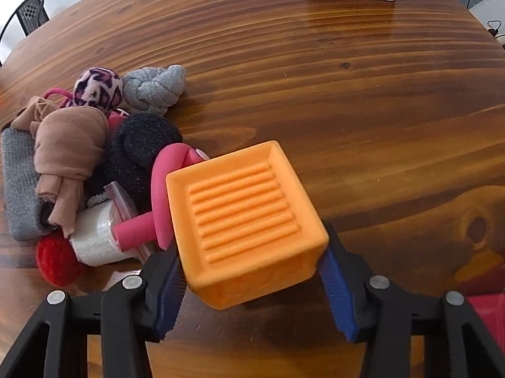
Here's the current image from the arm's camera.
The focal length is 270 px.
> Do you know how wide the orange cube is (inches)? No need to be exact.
The orange cube is roughly 2in across.
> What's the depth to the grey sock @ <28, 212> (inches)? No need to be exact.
Seen from the camera, the grey sock @ <28, 212> lies at a depth of 5in.
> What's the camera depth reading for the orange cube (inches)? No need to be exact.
Relative to the camera, the orange cube sits at a depth of 4in.
